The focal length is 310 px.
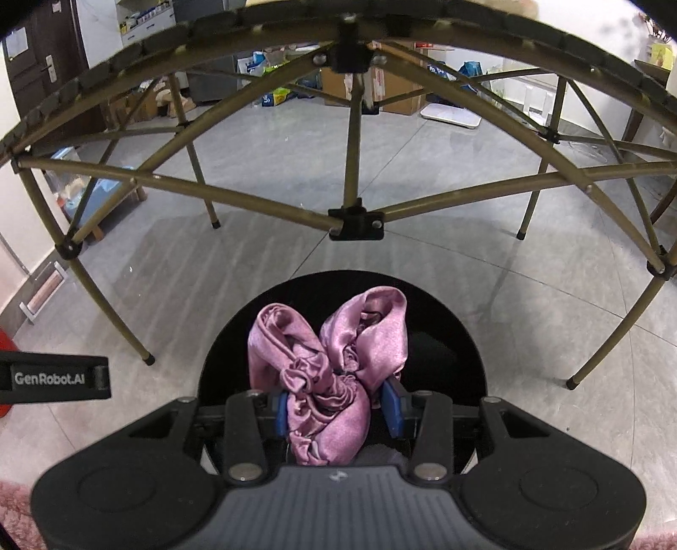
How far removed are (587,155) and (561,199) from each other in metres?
0.817

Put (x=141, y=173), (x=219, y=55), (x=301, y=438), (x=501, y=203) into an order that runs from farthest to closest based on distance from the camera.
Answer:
1. (x=501, y=203)
2. (x=141, y=173)
3. (x=219, y=55)
4. (x=301, y=438)

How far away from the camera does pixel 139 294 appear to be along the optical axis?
0.667 meters

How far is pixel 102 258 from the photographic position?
0.778 metres

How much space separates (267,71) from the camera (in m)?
1.473

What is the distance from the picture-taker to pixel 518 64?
4.099ft

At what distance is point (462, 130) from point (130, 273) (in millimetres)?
1475

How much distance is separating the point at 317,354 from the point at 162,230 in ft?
2.991

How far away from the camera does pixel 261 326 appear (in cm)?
13.5

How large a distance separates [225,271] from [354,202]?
0.499 m

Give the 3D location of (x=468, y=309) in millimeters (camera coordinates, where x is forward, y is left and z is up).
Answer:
(595, -255, -8)

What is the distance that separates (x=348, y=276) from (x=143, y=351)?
1.530 feet

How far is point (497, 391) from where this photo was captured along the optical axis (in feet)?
1.582

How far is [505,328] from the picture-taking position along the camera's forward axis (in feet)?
1.840

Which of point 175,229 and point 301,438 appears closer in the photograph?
point 301,438

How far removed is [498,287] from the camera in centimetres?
62.8

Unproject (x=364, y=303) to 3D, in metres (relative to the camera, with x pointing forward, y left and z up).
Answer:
(0.146, -0.011, 0.001)

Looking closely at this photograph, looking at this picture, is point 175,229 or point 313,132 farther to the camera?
point 313,132

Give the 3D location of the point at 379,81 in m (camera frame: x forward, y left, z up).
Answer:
(1.289, -0.197, 1.128)

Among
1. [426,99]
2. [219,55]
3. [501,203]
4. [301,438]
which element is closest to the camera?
[301,438]

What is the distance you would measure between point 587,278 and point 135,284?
1.178 metres

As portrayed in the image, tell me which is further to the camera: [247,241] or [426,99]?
[426,99]

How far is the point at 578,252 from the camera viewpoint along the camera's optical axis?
0.697 metres
